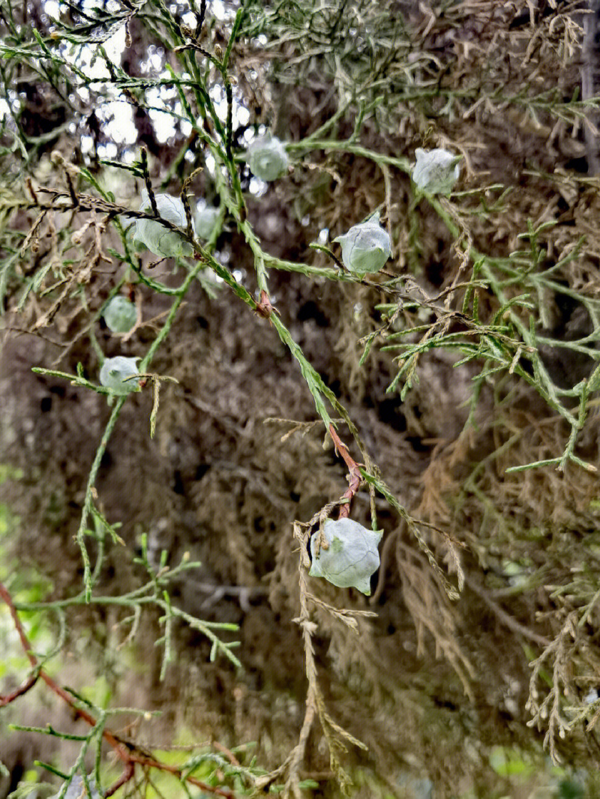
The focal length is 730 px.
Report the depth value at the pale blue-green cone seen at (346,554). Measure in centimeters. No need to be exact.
16 cm
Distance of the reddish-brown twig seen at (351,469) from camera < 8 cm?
no
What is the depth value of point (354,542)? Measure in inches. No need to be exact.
7 in
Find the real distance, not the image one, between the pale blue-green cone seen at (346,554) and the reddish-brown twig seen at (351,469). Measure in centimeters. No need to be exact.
2 cm
